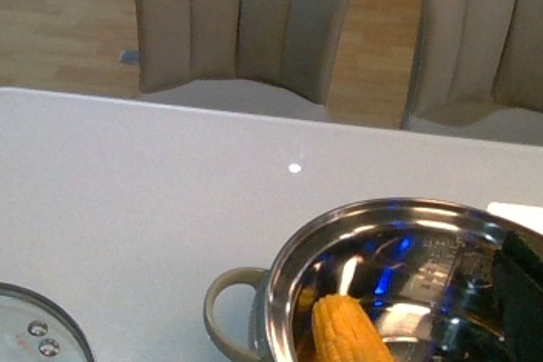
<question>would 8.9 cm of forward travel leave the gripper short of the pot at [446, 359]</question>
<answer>Yep.</answer>
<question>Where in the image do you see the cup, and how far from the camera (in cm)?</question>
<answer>Cup not visible.</answer>
